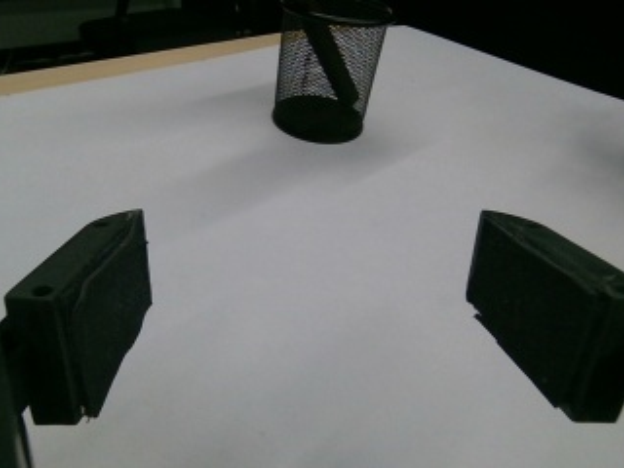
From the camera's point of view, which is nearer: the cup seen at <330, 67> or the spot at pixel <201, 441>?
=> the spot at pixel <201, 441>
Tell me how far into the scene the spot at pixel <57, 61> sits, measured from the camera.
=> around 181.8 centimetres
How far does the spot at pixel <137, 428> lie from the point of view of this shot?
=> around 16.4 centimetres
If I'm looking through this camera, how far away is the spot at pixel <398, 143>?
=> around 38.4 centimetres
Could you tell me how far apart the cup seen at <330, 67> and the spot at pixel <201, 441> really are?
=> around 26.6 centimetres
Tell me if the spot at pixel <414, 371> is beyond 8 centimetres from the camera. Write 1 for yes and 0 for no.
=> 1
